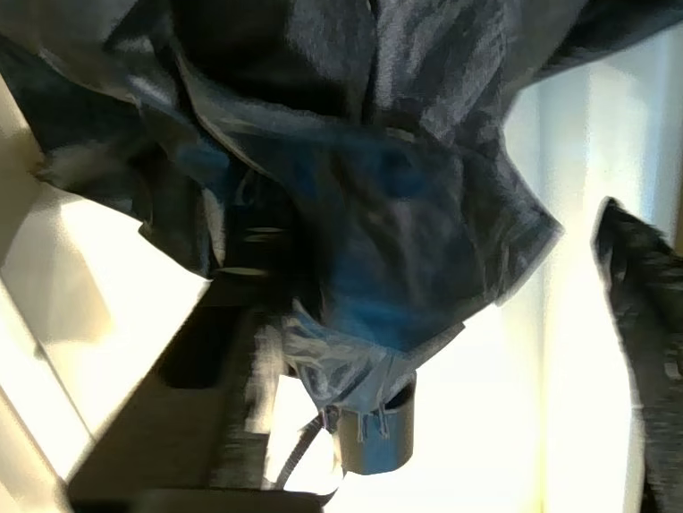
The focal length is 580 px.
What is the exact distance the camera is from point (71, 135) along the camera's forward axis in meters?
0.15

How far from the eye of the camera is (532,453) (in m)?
0.32

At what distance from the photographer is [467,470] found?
0.33 metres

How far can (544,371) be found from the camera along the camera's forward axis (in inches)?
11.43

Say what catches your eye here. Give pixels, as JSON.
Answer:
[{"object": "umbrella", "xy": [325, 102]}]

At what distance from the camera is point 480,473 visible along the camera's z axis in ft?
1.08

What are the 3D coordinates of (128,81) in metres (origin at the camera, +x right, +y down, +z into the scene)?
(-0.040, -0.033, 0.112)

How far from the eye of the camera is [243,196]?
12.2 cm

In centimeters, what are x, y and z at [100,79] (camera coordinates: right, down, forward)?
(-4.6, -3.4, 11.5)

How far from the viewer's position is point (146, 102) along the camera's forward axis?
114mm

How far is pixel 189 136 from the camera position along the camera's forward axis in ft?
0.38
